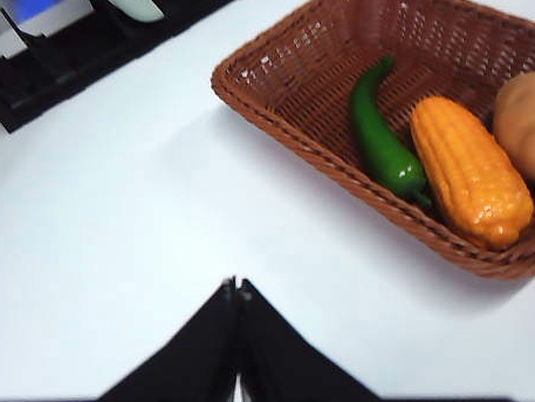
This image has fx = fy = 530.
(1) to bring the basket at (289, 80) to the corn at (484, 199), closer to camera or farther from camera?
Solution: closer
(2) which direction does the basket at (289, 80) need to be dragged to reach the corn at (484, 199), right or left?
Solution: right
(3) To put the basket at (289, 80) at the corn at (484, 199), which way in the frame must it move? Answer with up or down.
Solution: down
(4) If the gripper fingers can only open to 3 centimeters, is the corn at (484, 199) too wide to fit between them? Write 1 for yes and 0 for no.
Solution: 1
